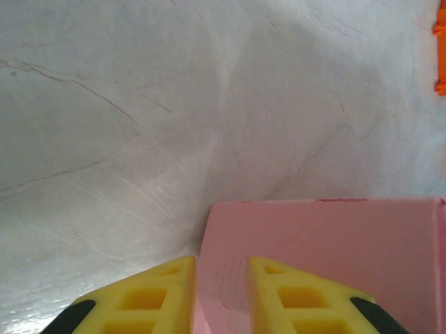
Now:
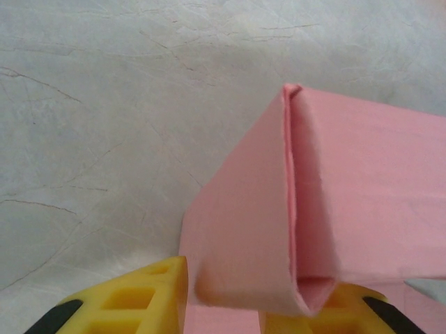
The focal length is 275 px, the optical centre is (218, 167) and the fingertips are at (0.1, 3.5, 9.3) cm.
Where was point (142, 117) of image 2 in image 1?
[222, 52]
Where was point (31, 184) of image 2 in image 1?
[103, 75]
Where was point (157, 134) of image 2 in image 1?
[228, 75]
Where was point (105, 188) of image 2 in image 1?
[170, 108]
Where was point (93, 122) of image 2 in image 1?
[179, 34]
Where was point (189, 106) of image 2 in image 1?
[259, 60]
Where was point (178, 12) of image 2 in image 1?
out of view
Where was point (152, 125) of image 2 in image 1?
[227, 64]
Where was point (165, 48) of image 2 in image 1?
out of view
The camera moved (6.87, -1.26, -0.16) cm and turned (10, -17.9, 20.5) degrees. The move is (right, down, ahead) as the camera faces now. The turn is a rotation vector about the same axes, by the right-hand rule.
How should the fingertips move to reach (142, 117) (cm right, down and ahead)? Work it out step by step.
In image 1: (222, 52)
Lens distortion: small
Without the rotation = (222, 52) rotated by (-10, 17.9, -20.5) degrees = (274, 92)
Parallax in x = 274 - 142 = 132 px
Pixels from centre = 274 - 218 = 56 px
Depth = (focal length * move right - pixels from centre * move ahead) / parallax = (275 * 6.87 - 56 * (-0.16)) / 132 = (1889.25 - (-8.96)) / 132 = 1898.21 / 132 = 14.4 cm
Right of the camera = (x - centre x) * depth / focal length = (142 - 218) * 14.4 / 275 = -4.0 cm
Down from the camera = (y - centre y) * depth / focal length = (117 - 167) * 14.4 / 275 = -2.6 cm
From the fingertips = (right, down, depth) - fingertips = (-4.0, -2.6, 14.4) - (0.1, 3.5, 9.3) = (-4.1, -6.1, 5.1) cm
Would the fingertips close on that exact spot? no
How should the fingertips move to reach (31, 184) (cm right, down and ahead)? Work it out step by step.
In image 1: (103, 75)
Lens distortion: small
Without the rotation = (103, 75) rotated by (-10, 17.9, -20.5) degrees = (182, 157)
Parallax in x = 182 - 31 = 151 px
Pixels from centre = 182 - 218 = -36 px
Depth = (focal length * move right - pixels from centre * move ahead) / parallax = (275 * 6.87 - (-36) * (-0.16)) / 151 = (1889.25 - 5.76) / 151 = 1883.49 / 151 = 12.5 cm
Right of the camera: about -8.7 cm
Down from the camera: about 0.8 cm
From the fingertips = (right, down, depth) - fingertips = (-8.7, 0.8, 12.5) - (0.1, 3.5, 9.3) = (-8.8, -2.7, 3.2) cm
Would the fingertips close on that exact spot? no
